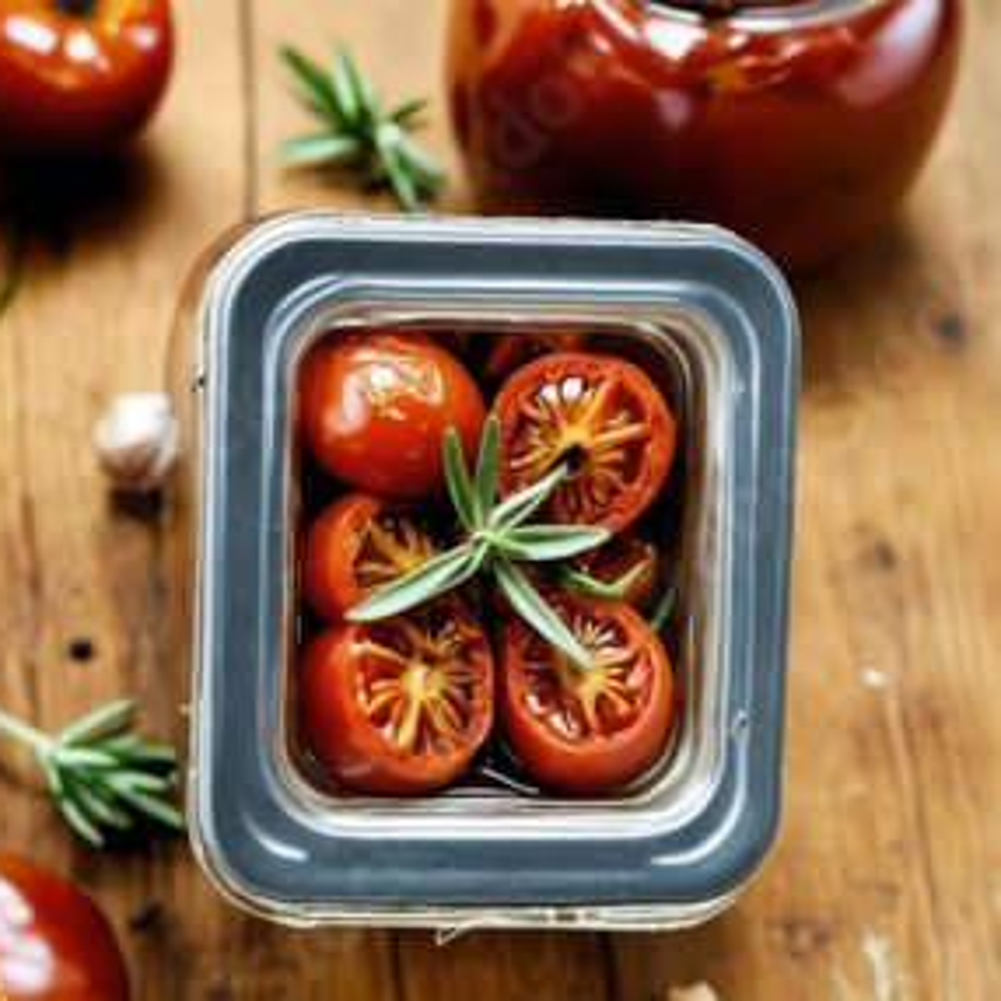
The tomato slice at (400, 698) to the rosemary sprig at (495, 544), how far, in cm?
3.2 cm

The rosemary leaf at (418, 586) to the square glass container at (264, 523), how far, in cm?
3.0 cm

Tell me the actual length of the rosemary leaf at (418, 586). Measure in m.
0.024 m

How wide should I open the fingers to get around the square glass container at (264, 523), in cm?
11.1 cm

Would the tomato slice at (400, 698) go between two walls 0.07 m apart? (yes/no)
yes

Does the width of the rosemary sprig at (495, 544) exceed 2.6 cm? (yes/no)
yes

